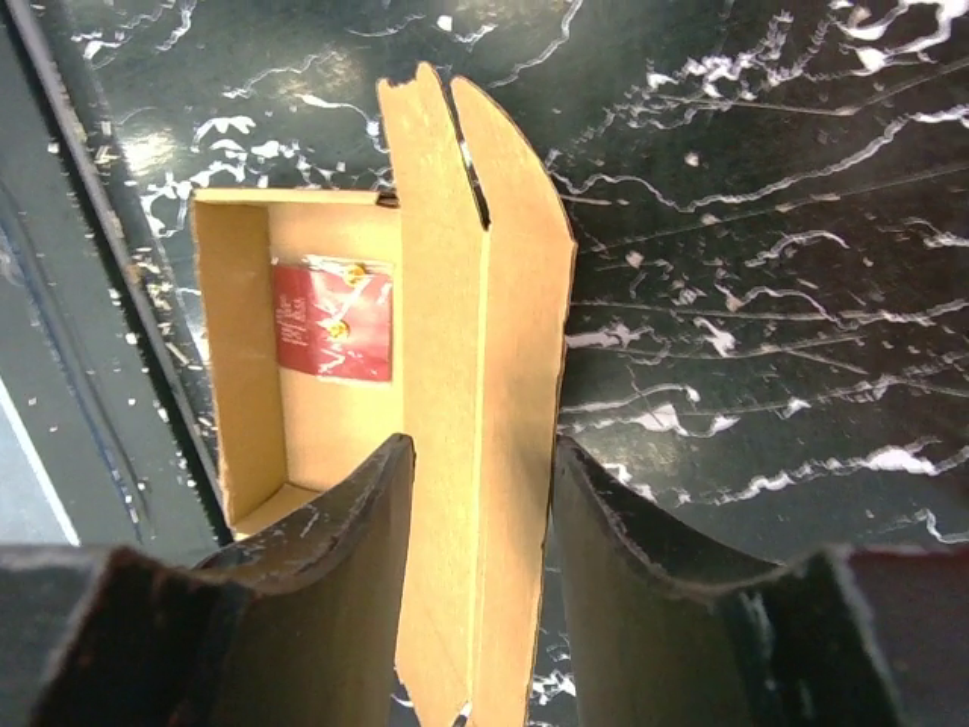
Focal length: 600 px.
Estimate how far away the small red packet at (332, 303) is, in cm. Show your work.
Real size ≈ 6.6 cm
Endpoints: (332, 259), (332, 377)
Size in the image = 377 - 259 = 118 px
Distance from the camera = focal length * real size / size in the image = 600 * 6.6 / 118 = 33.6 cm
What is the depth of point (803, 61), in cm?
23.6
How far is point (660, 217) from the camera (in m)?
0.27
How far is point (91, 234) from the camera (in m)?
0.35
